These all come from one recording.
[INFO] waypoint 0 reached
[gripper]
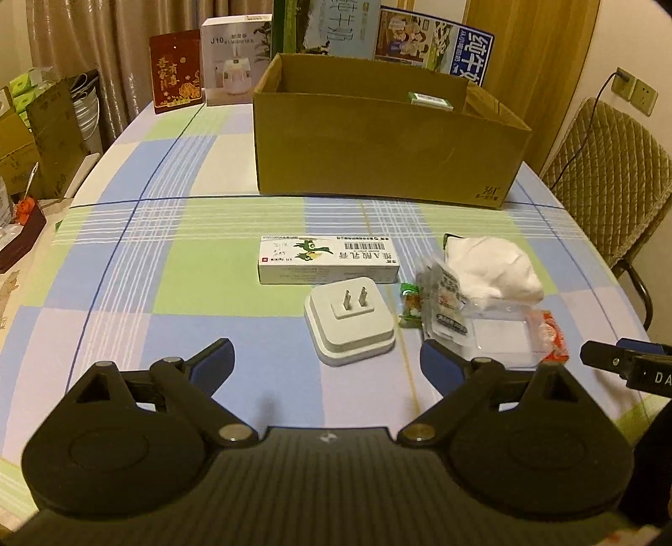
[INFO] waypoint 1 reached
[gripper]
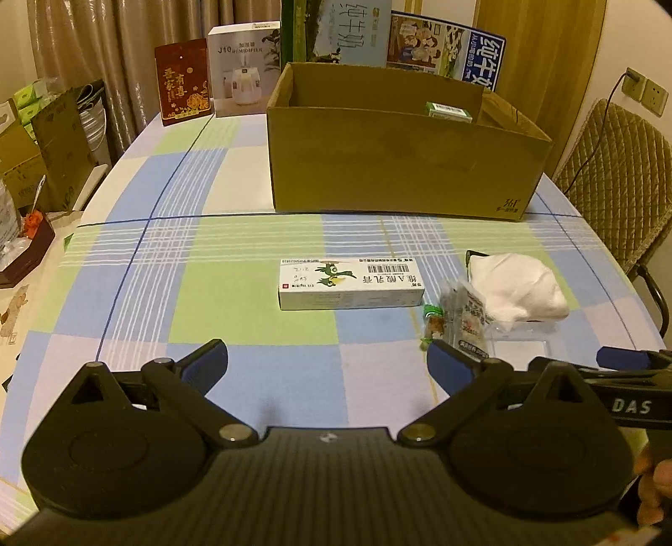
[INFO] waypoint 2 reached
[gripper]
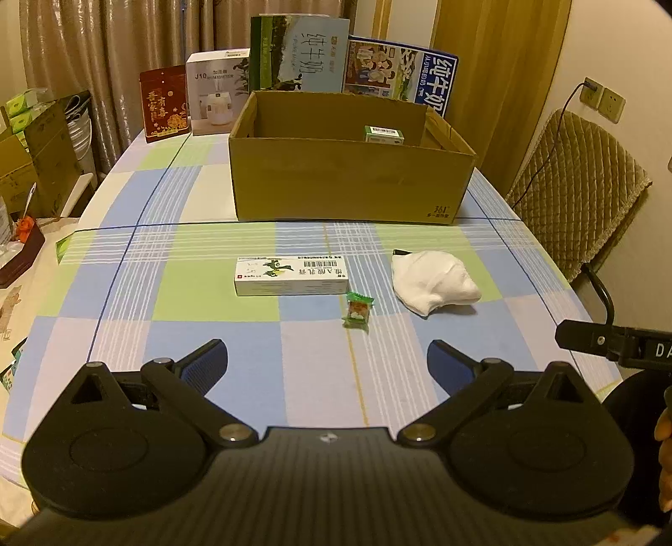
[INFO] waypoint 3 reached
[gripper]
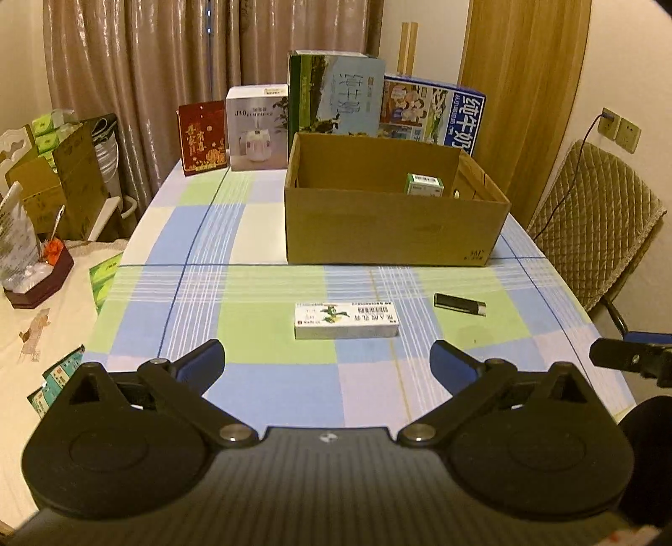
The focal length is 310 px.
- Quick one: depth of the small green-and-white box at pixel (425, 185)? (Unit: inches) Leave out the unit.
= 17.6
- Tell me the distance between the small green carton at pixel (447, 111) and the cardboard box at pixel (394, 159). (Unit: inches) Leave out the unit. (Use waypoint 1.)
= 4.2
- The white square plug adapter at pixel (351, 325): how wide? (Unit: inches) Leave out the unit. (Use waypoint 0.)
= 2.5
